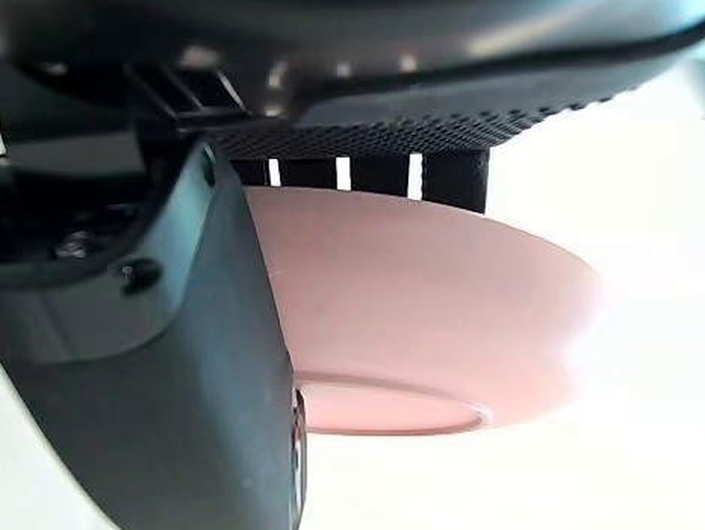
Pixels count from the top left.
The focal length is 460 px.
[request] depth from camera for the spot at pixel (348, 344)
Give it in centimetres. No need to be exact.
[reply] 10 centimetres
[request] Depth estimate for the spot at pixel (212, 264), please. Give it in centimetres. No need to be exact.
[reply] 6 centimetres
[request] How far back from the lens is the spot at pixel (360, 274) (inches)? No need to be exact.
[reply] 4 inches
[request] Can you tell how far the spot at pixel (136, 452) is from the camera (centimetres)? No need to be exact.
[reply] 6 centimetres
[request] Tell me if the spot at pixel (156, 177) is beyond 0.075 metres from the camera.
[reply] nope
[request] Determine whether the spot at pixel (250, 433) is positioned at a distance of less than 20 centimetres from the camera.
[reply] yep
